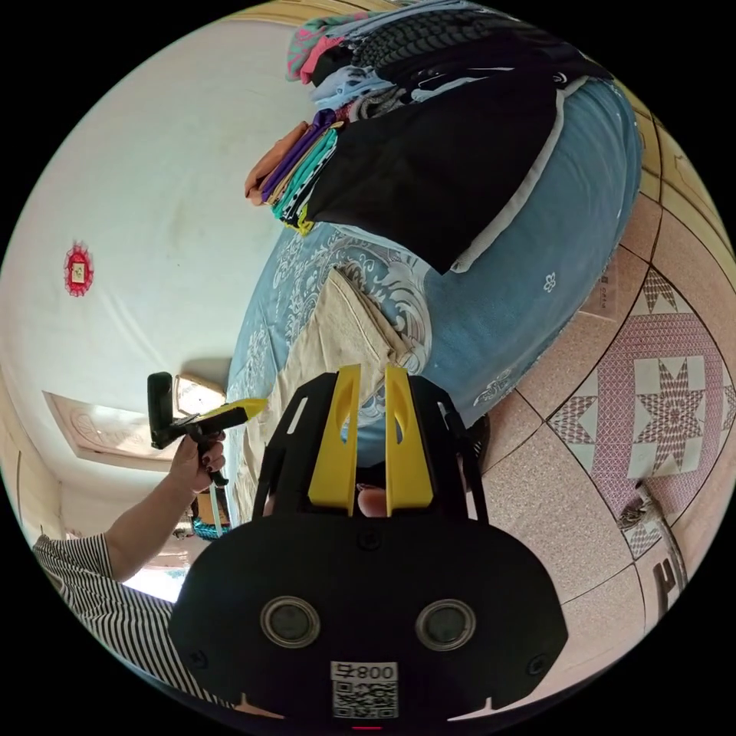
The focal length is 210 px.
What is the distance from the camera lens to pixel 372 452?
0.997ft
